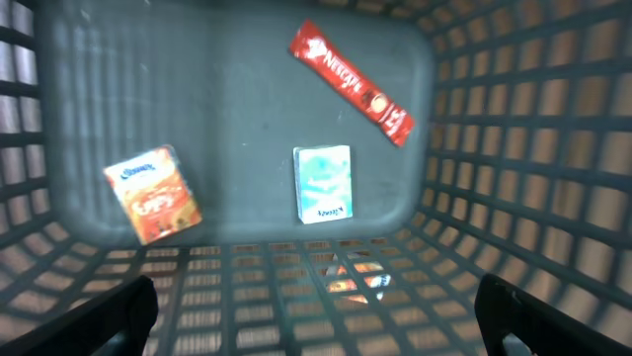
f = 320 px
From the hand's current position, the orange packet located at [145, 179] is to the left.
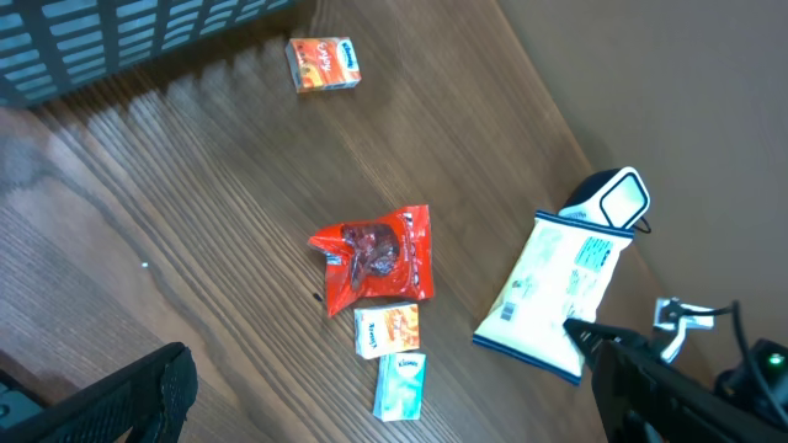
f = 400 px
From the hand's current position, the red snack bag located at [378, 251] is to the left.
